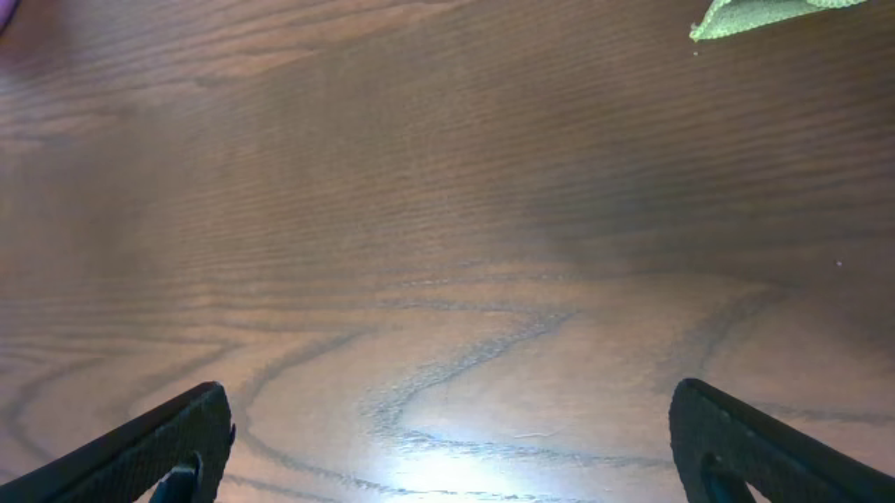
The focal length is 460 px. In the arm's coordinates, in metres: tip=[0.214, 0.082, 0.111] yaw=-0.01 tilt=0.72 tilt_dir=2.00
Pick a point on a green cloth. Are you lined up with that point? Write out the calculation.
Green cloth: at (725, 20)
Going straight down, the gripper lands at: (537, 378)
Gap right in the picture ~ 0.090 m
Gap up in the picture ~ 0.158 m
Picture right, in the arm's axes = (cos(yaw), sin(yaw)) = (cos(-0.01), sin(-0.01)) = (1.000, -0.010)
Picture up, in the arm's axes = (-sin(yaw), cos(yaw)) = (0.010, 1.000)
Move = gap right * picture right + gap up * picture up = 0.090 * (1.000, -0.010) + 0.158 * (0.010, 1.000) = (0.092, 0.157) m
New position = tip + move = (0.214, 0.082) + (0.092, 0.157) = (0.306, 0.239) m
Distance to move = sqrt(0.092**2 + 0.157**2) = 0.182 m
Lined up (within 0.02 m)? 0.182 >= 0.02, so no
